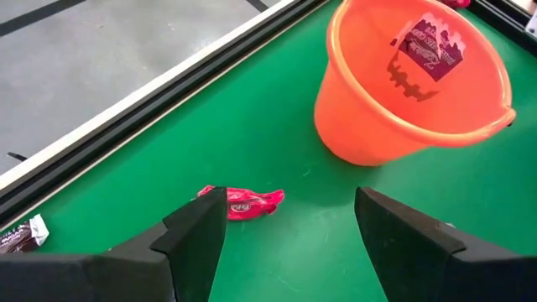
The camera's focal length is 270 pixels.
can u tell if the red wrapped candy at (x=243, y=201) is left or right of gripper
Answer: Left
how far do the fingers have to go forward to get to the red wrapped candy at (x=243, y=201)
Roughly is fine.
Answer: 6 inches
